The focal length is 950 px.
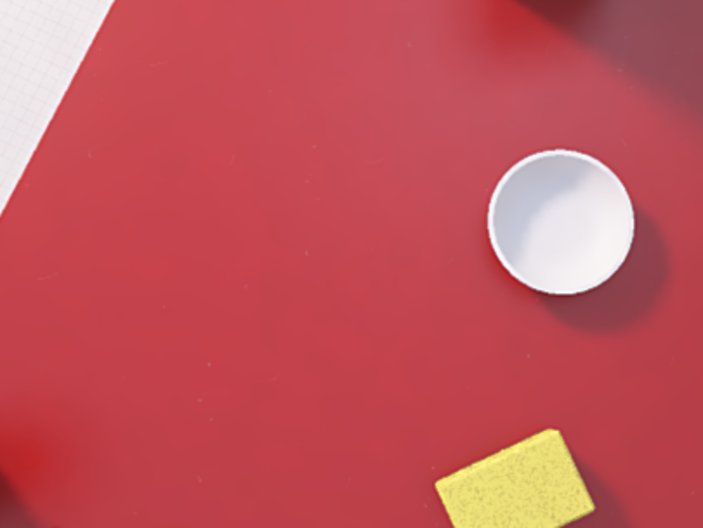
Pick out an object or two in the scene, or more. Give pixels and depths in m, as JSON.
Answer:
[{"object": "sponge", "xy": [514, 497], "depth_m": 0.585}, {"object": "bowl", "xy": [561, 221], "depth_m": 0.644}]

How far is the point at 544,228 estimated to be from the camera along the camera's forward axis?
64.3 centimetres

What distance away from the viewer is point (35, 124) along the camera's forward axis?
132.7 cm

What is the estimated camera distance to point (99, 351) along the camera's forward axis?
64.5 cm

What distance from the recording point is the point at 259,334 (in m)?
0.64

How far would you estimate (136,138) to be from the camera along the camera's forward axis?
0.67 m

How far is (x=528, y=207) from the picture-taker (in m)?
0.65

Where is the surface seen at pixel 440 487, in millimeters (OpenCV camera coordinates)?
(55, 140, 589)

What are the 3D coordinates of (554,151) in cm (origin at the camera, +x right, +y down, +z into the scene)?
(13.6, -7.5, 63.1)

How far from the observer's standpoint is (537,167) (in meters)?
0.64

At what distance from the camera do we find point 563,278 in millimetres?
631
